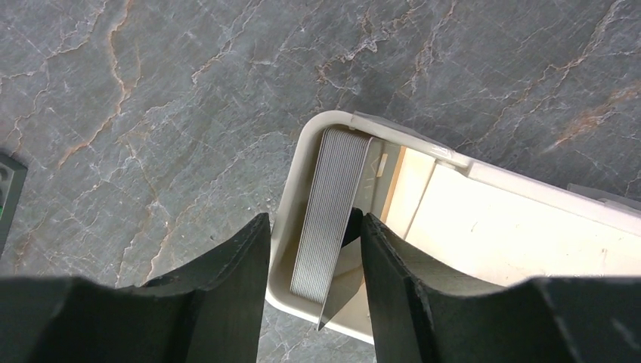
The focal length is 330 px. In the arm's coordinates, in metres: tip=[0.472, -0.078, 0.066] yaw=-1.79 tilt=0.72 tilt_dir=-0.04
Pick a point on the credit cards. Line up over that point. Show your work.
Credit cards: at (329, 205)
Where the gripper would land: (315, 219)
Error right in the picture ≈ 0.007 m
Error up in the picture ≈ 0.008 m
Picture right, in the arm's axes = (cos(yaw), sin(yaw)) = (cos(-1.79), sin(-1.79)) = (-0.217, -0.976)
Picture up, in the arm's axes = (-sin(yaw), cos(yaw)) = (0.976, -0.217)
Move = error right × picture right + error up × picture up = 0.007 × (-0.217, -0.976) + 0.008 × (0.976, -0.217) = (0.006, -0.009) m
New position = tip + move = (0.472, -0.078) + (0.006, -0.009) = (0.478, -0.087) m
Length of the move = √(0.006² + (-0.009)²) = 0.011 m
Lined up to begin with (within 0.02 m)? 0.011 < 0.02, so yes
